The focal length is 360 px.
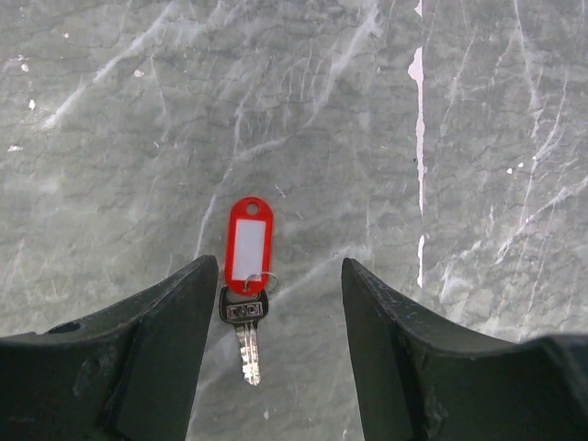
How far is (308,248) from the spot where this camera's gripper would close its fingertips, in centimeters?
4.3

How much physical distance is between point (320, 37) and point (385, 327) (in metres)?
0.169

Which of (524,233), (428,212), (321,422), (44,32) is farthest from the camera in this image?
(524,233)

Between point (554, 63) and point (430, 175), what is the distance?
0.436ft

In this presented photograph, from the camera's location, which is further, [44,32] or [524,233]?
[524,233]

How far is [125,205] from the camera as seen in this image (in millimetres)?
165

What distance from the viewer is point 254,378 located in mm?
181

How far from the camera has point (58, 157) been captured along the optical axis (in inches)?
6.19

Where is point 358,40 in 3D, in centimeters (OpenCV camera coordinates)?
(3.7, -10.3, 20.2)

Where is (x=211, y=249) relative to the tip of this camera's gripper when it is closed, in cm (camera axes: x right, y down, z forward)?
(-4.1, -0.6, 2.7)

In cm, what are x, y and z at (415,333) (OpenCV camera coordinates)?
(2.6, 2.3, 7.5)

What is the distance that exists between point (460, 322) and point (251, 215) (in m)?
0.145

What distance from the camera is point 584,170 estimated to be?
25.4 centimetres

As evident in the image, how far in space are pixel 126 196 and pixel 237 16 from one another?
4.17 inches

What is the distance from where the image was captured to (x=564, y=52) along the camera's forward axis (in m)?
0.250

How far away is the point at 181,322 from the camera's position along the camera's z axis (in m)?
0.104

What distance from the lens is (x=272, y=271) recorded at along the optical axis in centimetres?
18.5

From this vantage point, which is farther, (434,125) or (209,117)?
(434,125)

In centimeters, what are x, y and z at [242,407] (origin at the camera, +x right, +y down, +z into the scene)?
(-2.6, 9.3, 17.9)

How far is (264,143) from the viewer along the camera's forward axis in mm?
185

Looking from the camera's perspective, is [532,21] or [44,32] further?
[532,21]

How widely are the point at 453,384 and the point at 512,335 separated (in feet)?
0.737

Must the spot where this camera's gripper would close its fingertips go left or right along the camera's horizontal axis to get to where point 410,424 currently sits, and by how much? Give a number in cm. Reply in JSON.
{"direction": "right", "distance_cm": 2.1}

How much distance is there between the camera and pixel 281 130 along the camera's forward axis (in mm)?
188

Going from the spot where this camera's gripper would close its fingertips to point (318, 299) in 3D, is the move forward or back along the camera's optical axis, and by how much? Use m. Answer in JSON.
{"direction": "forward", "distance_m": 0.043}

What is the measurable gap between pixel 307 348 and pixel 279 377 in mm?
20

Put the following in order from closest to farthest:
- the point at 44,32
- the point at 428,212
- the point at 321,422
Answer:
the point at 44,32 < the point at 321,422 < the point at 428,212
